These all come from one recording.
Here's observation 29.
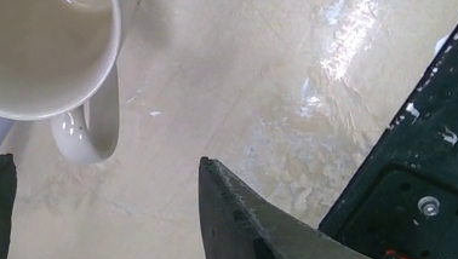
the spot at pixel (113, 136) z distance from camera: 10 inches
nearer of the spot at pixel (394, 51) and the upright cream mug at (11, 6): the upright cream mug at (11, 6)
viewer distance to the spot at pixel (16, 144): 15 inches
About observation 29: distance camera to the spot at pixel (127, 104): 14 inches
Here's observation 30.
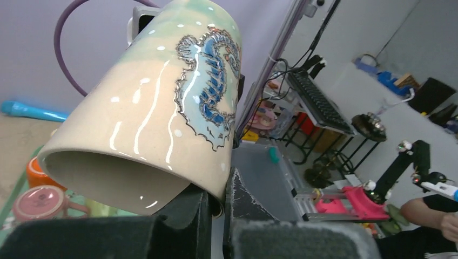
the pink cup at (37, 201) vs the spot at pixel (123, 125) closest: the spot at pixel (123, 125)
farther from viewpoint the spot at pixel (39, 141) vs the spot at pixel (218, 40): the spot at pixel (39, 141)
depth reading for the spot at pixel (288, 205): 34 inches
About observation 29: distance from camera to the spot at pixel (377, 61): 14 inches
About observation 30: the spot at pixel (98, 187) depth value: 5 inches
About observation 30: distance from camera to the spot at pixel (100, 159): 5 inches
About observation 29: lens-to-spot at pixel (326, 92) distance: 14 inches
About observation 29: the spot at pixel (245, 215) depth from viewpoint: 4 inches
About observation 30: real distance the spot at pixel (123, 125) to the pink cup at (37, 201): 21 inches
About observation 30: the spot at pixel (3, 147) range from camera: 26 inches
